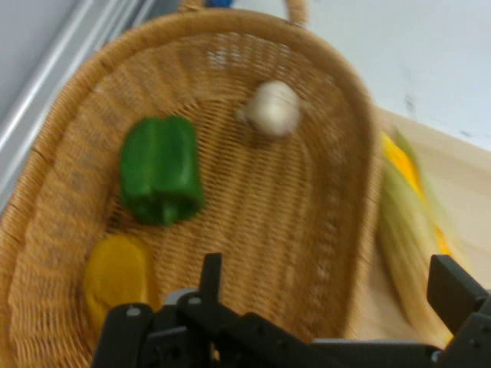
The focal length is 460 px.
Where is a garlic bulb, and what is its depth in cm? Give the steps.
Pixel: (273, 109)
Edge pixels: (254, 94), (294, 127)
Apparent size = √((294 - 254)² + (127 - 94)²) = 52 px
Actual size ≈ 4.5 cm
Depth = focal length × actual size / apparent size = 460 × 4.5 / 52 = 39.8 cm
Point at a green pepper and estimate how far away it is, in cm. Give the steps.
Pixel: (163, 193)
Edge pixels: (158, 118), (164, 224)
Apparent size = √((164 - 158)² + (224 - 118)²) = 106 px
Actual size ≈ 8.5 cm
Depth = focal length × actual size / apparent size = 460 × 8.5 / 106 = 36.9 cm
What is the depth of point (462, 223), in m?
0.389
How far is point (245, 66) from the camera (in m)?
0.431
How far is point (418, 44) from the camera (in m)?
0.465
